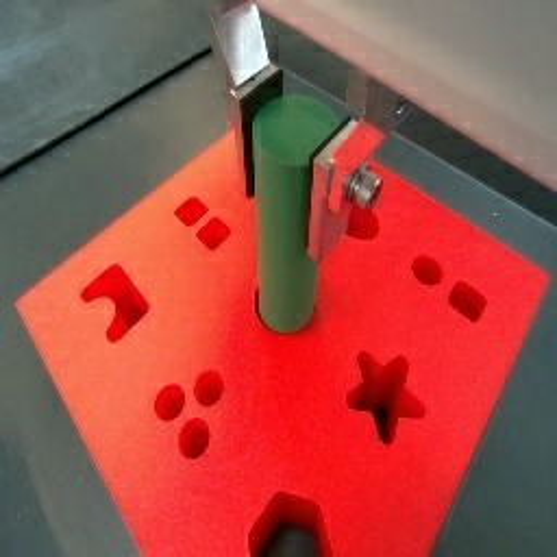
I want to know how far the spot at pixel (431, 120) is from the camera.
Estimated at 12.7 in.

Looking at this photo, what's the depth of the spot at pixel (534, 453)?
Somewhere near 7.9 in.

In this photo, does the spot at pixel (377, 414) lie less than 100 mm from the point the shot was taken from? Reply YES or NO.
NO.

